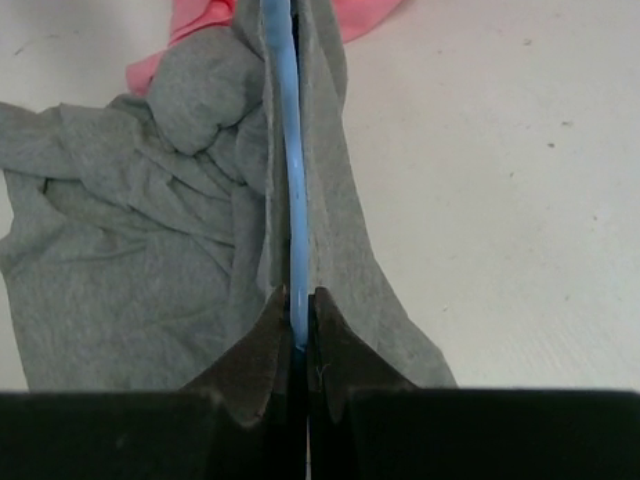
depth of the spot at 400,256 (centimeters) = 41.8
farther from viewpoint the spot at 571,248 vs the spot at 487,469 = spot at 571,248
the spot at 487,469 distance from the spot at 203,287 (centimeters) = 38.1
range to the spot at 408,208 (centimeters) = 43.2
the spot at 560,423 depth estimate (centimeters) = 3.4
the spot at 203,287 depth (from camera) (centimeters) = 40.1
